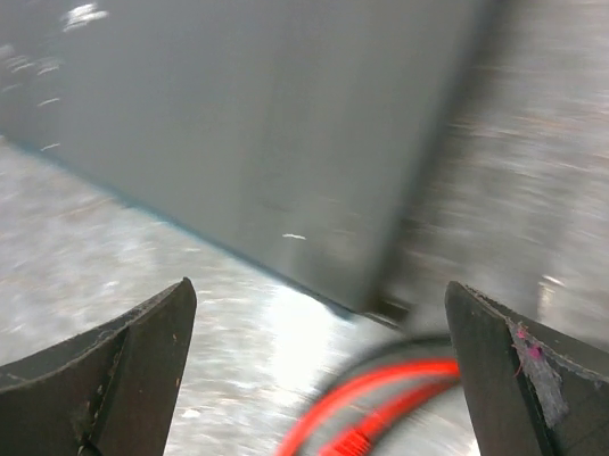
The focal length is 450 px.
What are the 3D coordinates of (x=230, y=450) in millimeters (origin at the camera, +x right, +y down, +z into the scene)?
(-42, 128, 255)

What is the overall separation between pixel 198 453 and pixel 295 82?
0.217m

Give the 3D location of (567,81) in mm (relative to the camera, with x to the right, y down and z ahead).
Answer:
(115, -64, 189)

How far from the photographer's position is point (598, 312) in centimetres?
18.5

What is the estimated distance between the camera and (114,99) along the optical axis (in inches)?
8.98

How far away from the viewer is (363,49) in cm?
17.9

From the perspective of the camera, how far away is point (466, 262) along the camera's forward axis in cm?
20.6

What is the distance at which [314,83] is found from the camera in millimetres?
187

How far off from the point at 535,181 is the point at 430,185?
4.6 centimetres

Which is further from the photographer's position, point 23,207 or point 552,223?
point 23,207

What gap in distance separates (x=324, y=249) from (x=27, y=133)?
0.605 feet

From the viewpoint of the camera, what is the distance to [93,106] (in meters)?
0.233

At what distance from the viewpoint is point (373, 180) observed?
17.8 cm

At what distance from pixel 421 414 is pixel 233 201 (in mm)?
137

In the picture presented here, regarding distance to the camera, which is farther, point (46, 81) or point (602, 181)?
point (46, 81)

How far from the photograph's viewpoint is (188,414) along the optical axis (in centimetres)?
26.6

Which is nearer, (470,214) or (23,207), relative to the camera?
(470,214)

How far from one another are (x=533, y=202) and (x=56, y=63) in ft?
0.826

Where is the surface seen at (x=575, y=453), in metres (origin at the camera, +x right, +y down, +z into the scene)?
(0.045, 0.038, 0.071)

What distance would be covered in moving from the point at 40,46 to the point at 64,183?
8.9 centimetres

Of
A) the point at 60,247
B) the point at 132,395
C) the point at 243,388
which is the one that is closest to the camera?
the point at 132,395

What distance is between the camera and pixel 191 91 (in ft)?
0.690

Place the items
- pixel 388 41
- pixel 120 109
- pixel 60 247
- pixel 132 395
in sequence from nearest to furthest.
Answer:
pixel 132 395, pixel 388 41, pixel 120 109, pixel 60 247
